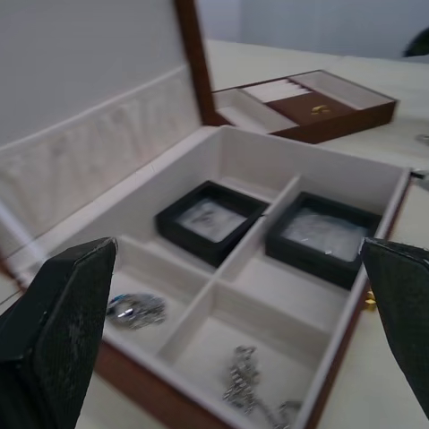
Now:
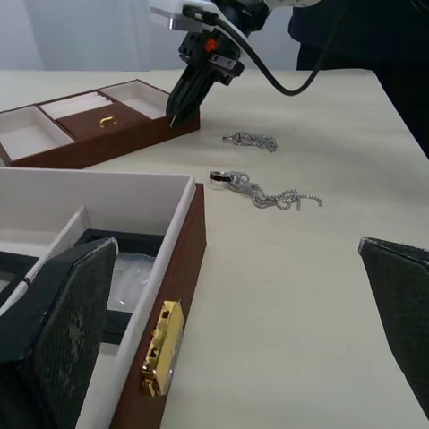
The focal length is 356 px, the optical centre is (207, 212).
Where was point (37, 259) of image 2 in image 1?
[268, 205]
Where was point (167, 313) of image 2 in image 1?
hidden
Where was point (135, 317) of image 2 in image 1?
hidden
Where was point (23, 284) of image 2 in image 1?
[263, 219]
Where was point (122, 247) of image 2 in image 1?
[328, 212]
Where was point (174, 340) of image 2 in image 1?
hidden
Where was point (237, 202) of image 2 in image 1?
[427, 200]
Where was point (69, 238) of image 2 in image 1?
[289, 195]
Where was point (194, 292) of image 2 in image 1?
hidden
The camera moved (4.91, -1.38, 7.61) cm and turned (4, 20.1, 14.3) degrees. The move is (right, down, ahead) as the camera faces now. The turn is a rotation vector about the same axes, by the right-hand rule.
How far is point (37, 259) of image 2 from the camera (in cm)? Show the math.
In image 1: (268, 205)
Lens distortion: small
Without the rotation = (268, 205) rotated by (-4, -20.1, -14.3) degrees = (143, 231)
Shift in x = 143 - 37 = 106 px
Pixels from centre = 143 - 207 = -64 px
Depth = (focal length * move right - pixels from centre * move ahead) / shift = (356 * 4.91 - (-64) * 7.61) / 106 = (1747.96 - (-487.04)) / 106 = 2235 / 106 = 21.1 cm
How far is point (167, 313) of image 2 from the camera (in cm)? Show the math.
In image 1: hidden, so can't triangulate
Estimated depth ≈ 14.6 cm
